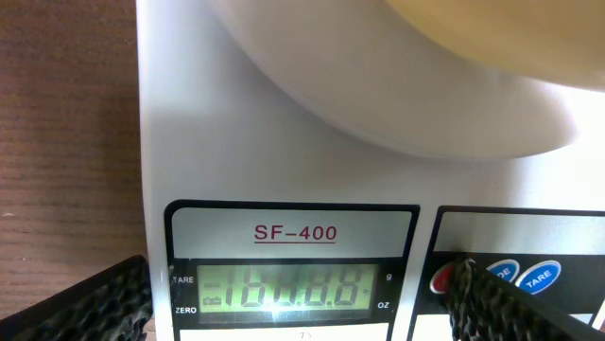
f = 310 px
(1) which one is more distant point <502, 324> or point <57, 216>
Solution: point <57, 216>
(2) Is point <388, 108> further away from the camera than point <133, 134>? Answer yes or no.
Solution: no
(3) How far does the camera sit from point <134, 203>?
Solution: roughly 98 mm
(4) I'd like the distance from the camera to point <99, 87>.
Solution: roughly 91 mm
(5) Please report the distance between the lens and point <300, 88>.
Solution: roughly 71 mm
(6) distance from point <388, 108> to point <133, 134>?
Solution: roughly 76 mm
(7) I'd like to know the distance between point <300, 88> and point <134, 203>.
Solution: roughly 67 mm
